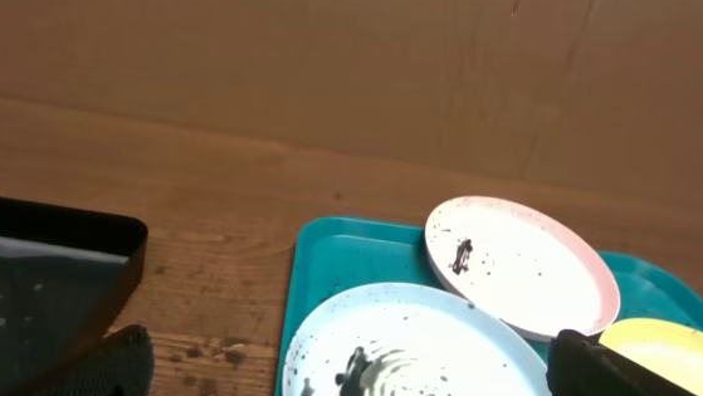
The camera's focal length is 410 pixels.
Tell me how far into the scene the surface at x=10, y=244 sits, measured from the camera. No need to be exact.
approx. 322 mm
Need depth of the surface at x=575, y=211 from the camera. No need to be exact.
approx. 573 mm
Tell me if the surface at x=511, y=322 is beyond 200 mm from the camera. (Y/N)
Y
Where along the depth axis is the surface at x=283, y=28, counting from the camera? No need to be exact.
approx. 536 mm
